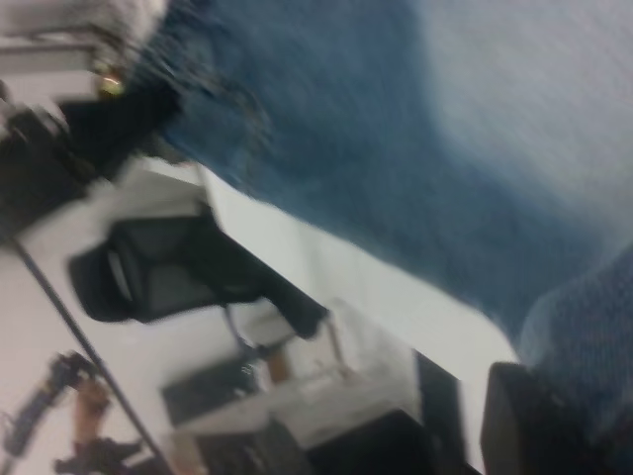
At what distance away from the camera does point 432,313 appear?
0.336m

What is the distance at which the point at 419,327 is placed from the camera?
1.166ft

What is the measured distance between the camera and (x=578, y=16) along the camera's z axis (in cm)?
18.0
